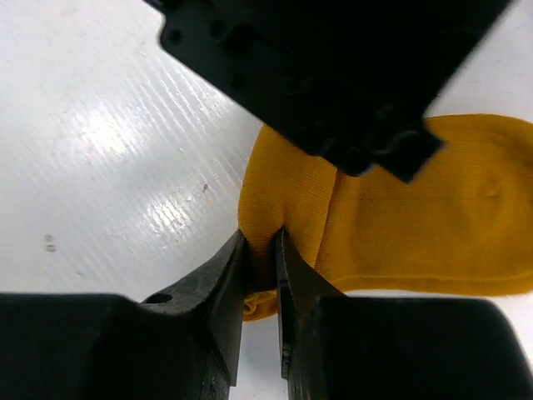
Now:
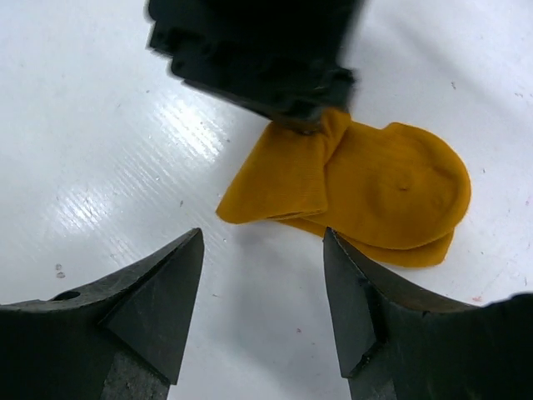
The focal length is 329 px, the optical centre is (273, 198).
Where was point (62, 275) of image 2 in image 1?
[53, 248]
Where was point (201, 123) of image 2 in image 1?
hidden
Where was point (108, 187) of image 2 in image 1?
[117, 149]
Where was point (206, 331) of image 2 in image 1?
hidden
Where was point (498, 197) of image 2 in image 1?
out of view
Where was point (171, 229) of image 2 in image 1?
[188, 216]
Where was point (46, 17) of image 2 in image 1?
out of view
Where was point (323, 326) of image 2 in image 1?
hidden
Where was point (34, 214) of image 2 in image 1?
[24, 168]
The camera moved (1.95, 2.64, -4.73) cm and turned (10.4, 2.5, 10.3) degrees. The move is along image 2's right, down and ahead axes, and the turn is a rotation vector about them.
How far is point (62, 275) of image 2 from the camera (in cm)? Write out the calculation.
Same point in image 1: (53, 248)
Lens distortion: small
Without the rotation = (53, 248) rotated by (-10.4, -2.5, -10.3) degrees = (37, 358)
Parallax in y = 358 - 275 = 83 px
Pixels from centre = 358 - 198 = 160 px
Depth = (focal length · move down - pixels from centre · move ahead) / parallax = (329 · 2.64 - 160 · (-4.73)) / 83 = (868.56 - (-756.8)) / 83 = 1625.36 / 83 = 19.6 cm
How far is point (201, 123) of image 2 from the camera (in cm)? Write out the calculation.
Same point in image 1: hidden, so can't triangulate
Estimated depth ≈ 20.9 cm
